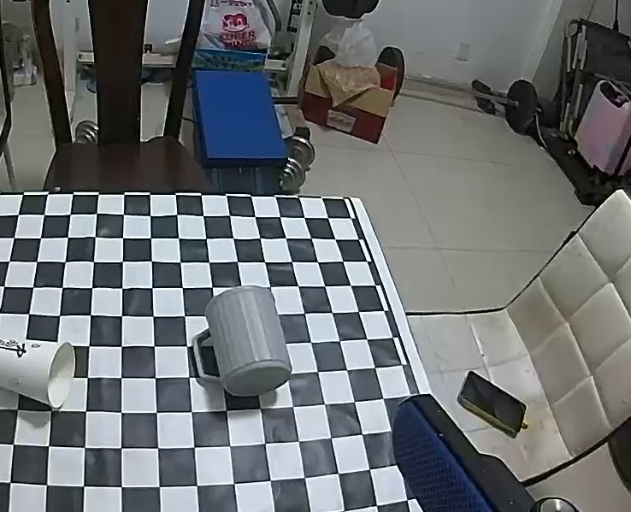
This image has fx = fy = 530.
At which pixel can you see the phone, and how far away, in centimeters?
(492, 402), 99.9 centimeters
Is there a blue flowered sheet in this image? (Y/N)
N
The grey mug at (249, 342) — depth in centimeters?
53.6
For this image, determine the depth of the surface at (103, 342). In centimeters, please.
55.9
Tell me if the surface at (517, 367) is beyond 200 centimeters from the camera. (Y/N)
N
